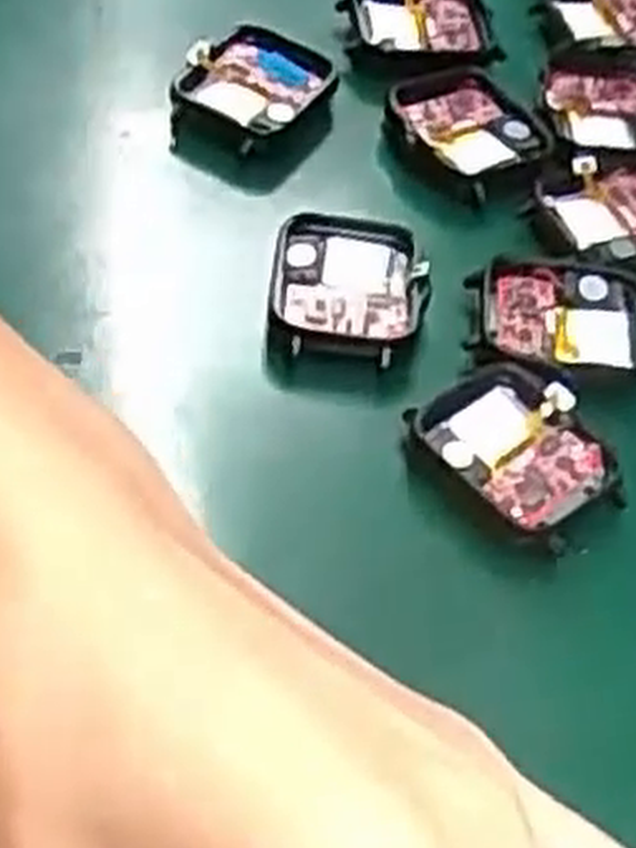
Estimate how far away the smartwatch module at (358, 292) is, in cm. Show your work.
Endpoints: (268, 292), (430, 292)
Actual span ≈ 4.1 cm
Span in pixels = 430 - 268 = 162 px
Focal length ≈ 1270 px
Distance = focal length * actual span / span in pixels = 1270 * 4.1 / 162 = 32.1 cm
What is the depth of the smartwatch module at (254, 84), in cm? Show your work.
Endpoints: (169, 89), (335, 89)
Actual span ≈ 4.7 cm
Span in pixels = 335 - 169 = 166 px
Distance = focal length * actual span / span in pixels = 1270 * 4.7 / 166 = 36.0 cm
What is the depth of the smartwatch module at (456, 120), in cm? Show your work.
Endpoints: (388, 127), (542, 127)
Actual span ≈ 4.4 cm
Span in pixels = 542 - 388 = 154 px
Distance = focal length * actual span / span in pixels = 1270 * 4.4 / 154 = 36.3 cm
